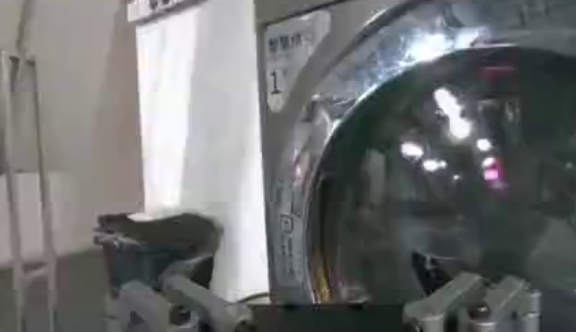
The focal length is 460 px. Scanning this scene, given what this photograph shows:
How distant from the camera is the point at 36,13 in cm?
96.1

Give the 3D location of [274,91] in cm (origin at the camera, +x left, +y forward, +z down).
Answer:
(1.8, 63.9, -10.5)

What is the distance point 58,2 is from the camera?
986 millimetres

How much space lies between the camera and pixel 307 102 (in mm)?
608

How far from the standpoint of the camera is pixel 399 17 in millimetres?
526

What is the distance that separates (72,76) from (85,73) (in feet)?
0.108

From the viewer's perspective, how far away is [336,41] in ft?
1.892

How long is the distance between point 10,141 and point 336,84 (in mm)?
763

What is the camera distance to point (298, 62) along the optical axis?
0.617 m

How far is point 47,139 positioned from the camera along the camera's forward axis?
1.044 meters

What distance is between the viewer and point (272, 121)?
2.121ft

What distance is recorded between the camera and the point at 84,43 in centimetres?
105.5

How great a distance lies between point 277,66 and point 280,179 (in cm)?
15.9

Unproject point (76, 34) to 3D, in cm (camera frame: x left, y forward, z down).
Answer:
(48.5, 103.6, -30.0)

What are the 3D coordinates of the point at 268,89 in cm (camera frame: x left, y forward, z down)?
(2.9, 65.9, -11.0)
